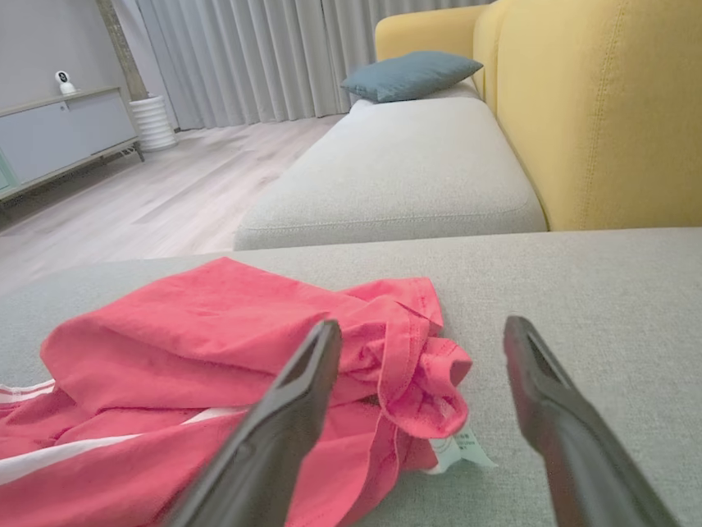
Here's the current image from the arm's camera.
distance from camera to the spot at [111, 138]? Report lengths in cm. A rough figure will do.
292 cm or so.
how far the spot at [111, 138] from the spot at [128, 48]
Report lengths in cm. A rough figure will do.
Around 84 cm.
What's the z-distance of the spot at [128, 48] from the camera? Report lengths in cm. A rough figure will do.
Looks like 329 cm.
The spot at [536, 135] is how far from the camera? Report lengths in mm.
I'd say 755 mm.
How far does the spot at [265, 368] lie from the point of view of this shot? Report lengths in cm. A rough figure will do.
25 cm, roughly.
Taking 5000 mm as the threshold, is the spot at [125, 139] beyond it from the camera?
No
